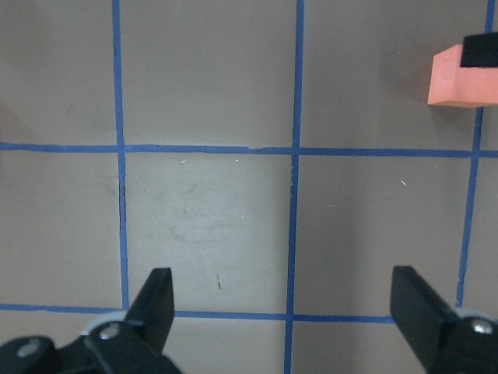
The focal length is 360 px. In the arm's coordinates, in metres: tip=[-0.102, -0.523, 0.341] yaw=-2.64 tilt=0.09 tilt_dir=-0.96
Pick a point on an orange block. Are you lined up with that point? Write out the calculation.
Orange block: pixel (464, 87)
Going straight down, the gripper lands at: (272, 184)
Gap right in the picture ~ 0.222 m
Gap up in the picture ~ 0.116 m
Picture right, in the arm's axes = (cos(yaw), sin(yaw)) = (cos(-2.64), sin(-2.64)) = (-0.877, -0.481)
Picture up, in the arm's axes = (-sin(yaw), cos(yaw)) = (0.481, -0.877)
Move = gap right * picture right + gap up * picture up = 0.222 * (-0.877, -0.481) + 0.116 * (0.481, -0.877) = (-0.139, -0.209) m
New position = tip + move = (-0.102, -0.523) + (-0.139, -0.209) = (-0.241, -0.732) m
Length of the move = sqrt((-0.139)**2 + (-0.209)**2) = 0.251 m
Lined up (within 0.02 m)? 0.251 >= 0.02, so no
